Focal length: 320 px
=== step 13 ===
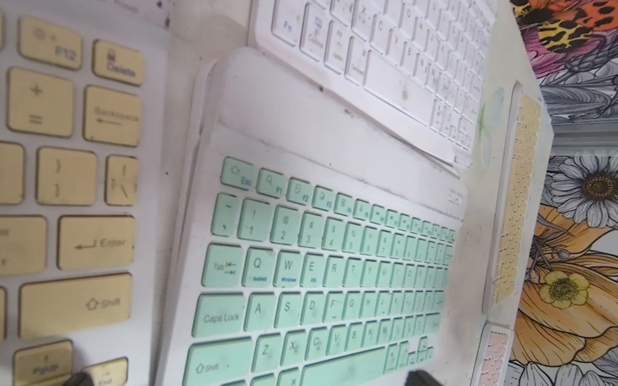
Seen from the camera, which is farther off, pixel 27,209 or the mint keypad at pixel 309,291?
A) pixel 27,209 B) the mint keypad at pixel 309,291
B
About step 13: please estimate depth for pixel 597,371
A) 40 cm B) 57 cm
B
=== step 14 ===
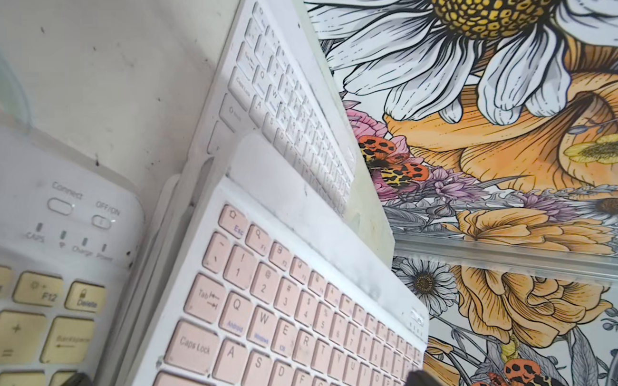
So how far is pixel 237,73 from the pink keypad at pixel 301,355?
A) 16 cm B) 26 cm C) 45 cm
A
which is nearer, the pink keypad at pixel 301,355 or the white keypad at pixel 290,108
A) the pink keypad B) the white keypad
A
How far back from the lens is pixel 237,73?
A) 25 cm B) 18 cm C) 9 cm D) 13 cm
B
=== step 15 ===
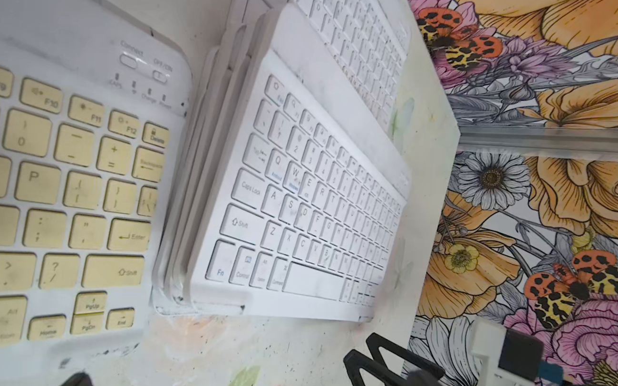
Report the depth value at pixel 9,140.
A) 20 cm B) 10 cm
B
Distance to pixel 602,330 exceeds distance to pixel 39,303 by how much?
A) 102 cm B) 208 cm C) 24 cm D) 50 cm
D
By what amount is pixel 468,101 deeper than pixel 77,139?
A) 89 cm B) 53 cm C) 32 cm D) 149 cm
B
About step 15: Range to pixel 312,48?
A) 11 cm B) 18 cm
B
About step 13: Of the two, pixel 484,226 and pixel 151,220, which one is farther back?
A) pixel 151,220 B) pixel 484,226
B
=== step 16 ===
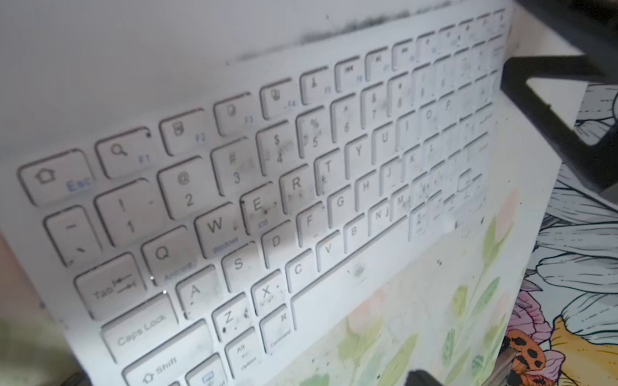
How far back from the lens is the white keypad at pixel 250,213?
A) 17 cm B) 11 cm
B
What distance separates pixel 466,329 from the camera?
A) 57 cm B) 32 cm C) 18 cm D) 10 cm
B
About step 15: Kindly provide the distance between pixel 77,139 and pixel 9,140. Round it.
2 cm
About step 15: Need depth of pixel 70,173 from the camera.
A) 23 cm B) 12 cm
B
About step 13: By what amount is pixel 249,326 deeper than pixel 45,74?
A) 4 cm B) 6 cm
B
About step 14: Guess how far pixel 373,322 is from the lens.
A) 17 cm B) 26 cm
B
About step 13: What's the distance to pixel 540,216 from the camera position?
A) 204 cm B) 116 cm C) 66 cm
C
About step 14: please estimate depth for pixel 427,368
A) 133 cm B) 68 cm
B
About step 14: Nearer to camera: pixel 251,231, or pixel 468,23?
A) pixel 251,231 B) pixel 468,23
A
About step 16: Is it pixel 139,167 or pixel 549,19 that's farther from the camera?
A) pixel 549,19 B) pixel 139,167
A
